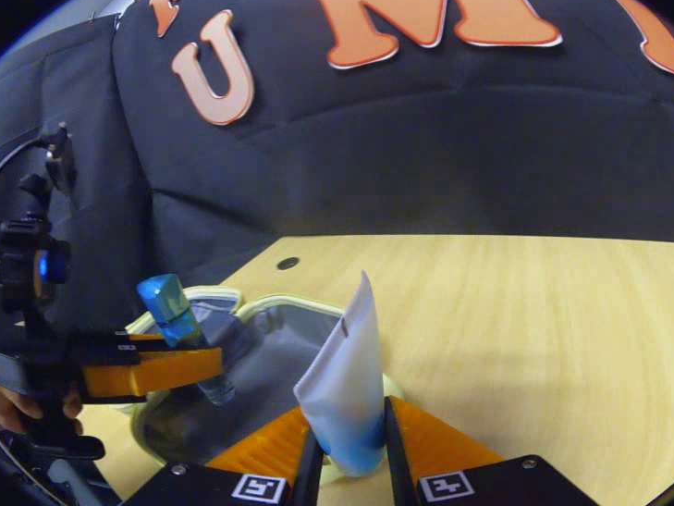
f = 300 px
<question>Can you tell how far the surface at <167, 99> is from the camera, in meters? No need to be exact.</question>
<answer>That's 0.57 m.</answer>
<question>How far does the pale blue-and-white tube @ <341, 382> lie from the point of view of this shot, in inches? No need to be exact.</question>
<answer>Approximately 4 in.</answer>
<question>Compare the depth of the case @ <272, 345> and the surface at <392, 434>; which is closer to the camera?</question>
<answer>The surface at <392, 434> is nearer.</answer>
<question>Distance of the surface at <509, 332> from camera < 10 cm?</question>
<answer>nope</answer>
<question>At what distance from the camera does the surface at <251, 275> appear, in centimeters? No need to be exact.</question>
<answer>Its depth is about 62 cm.</answer>
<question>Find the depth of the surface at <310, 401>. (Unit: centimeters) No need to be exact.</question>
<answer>It's 9 cm away.</answer>
